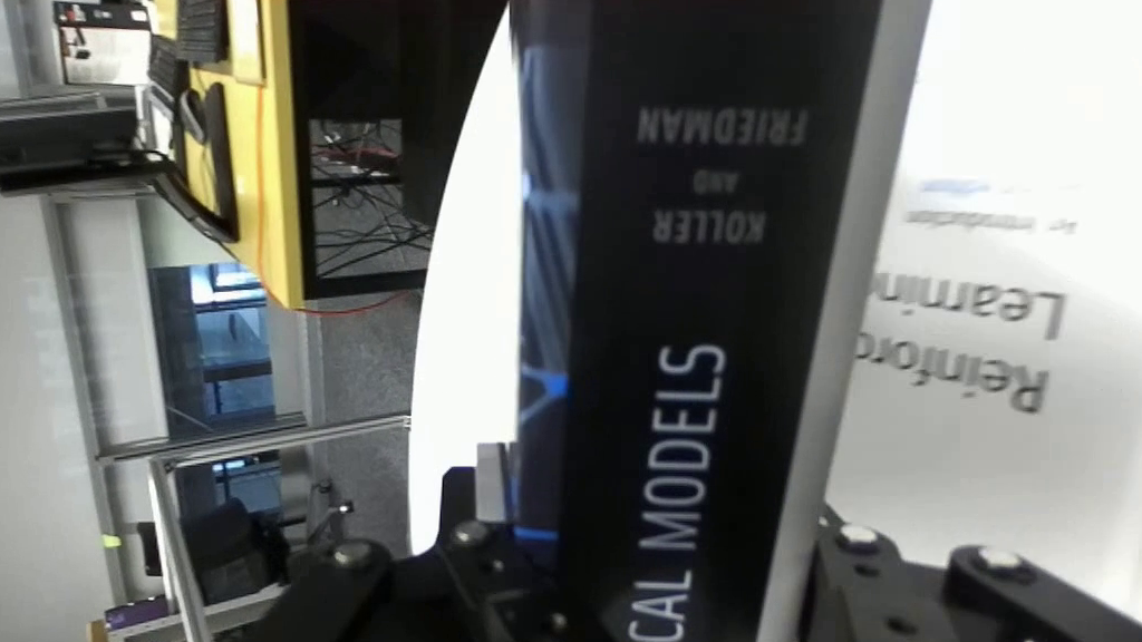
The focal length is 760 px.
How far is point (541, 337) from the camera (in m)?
0.11
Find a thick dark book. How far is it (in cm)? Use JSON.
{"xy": [704, 212], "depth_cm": 9.9}
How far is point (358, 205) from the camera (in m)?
2.51
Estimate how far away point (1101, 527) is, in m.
0.18
